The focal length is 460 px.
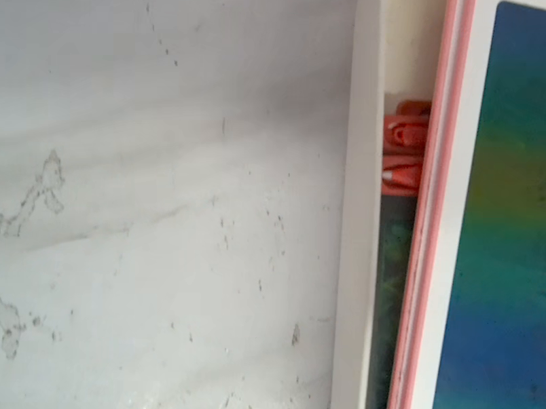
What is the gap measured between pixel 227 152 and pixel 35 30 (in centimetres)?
9.7

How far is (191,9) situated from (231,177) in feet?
0.24

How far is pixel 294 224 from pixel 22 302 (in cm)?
12.7

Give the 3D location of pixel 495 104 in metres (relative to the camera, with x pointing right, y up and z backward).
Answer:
(0.088, 0.037, -0.174)

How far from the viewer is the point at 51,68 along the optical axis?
0.681ft

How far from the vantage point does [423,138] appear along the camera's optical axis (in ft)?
0.64

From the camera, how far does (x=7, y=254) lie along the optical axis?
213 mm

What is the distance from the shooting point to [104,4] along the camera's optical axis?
0.21 meters

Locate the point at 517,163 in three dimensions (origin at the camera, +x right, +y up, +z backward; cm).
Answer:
(9.8, 1.5, -17.6)

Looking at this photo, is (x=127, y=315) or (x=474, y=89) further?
(x=127, y=315)

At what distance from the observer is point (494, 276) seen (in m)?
0.18

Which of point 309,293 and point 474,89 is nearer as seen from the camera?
point 474,89

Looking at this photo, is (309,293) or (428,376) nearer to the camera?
(428,376)

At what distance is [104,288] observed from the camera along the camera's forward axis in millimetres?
214

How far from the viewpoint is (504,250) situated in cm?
17.8

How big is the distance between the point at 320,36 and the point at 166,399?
0.568ft

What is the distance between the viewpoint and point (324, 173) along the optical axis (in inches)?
8.36

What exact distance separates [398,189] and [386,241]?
0.071ft

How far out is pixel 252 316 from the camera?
0.709ft

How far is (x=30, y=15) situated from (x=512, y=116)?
0.21 metres

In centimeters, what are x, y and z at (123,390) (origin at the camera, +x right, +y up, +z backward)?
(-6.8, -8.0, -21.7)
